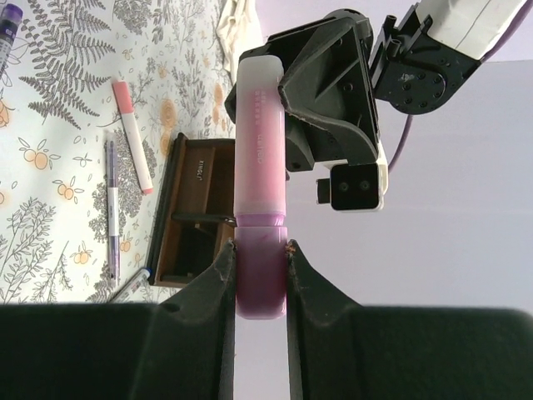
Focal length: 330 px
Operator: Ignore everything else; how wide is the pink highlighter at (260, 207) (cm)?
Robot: 2.2
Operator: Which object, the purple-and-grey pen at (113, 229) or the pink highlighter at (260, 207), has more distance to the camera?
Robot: purple-and-grey pen
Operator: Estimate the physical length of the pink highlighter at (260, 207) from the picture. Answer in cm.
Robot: 11.7
